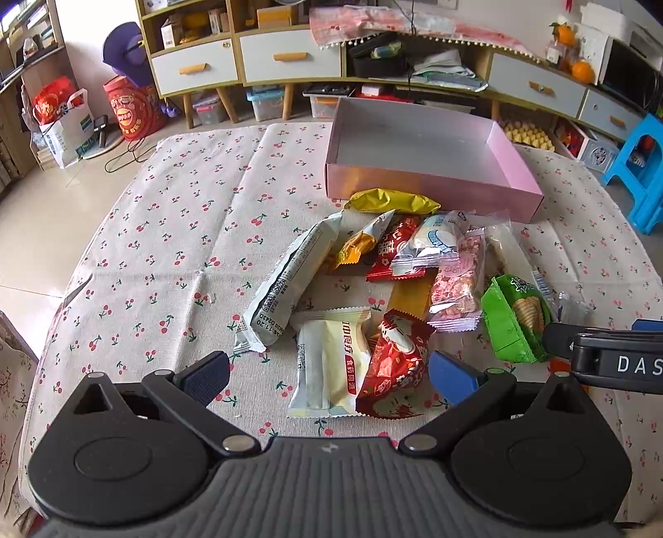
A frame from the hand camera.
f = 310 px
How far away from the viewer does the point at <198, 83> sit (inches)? ~37in.
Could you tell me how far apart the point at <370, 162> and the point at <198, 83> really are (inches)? ~40in.
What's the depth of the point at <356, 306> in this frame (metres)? ~0.25m.
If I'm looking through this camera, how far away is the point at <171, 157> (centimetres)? ~40cm.
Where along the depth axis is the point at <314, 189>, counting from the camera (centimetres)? ~34cm.
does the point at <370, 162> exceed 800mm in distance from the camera No.
